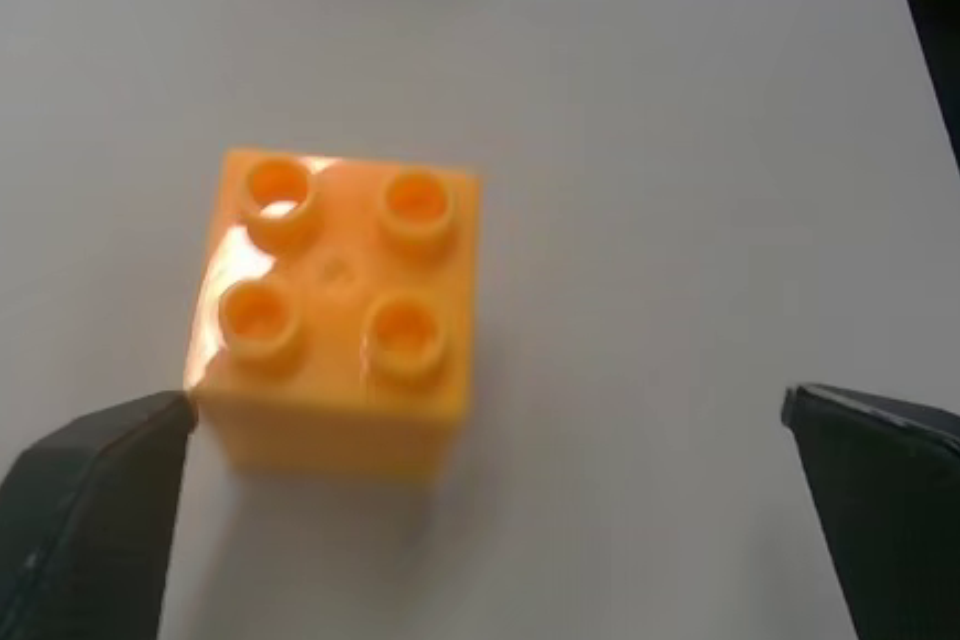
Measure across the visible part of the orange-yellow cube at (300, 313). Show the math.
True size ~ 3.3 cm
Endpoints: (197, 306), (472, 325)
Size in the image = sqrt((472 - 197)**2 + (325 - 306)**2) = 276 px
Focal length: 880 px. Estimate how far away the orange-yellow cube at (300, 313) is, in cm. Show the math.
Distance = focal length * true size / size in the image = 880 * 3.3 / 276 = 10.5 cm
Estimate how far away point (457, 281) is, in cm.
10.5
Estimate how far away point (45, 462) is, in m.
0.07
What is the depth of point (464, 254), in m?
0.11
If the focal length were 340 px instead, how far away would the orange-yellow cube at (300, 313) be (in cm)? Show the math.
Distance = focal length * true size / size in the image = 340 * 3.3 / 276 = 4.1 cm
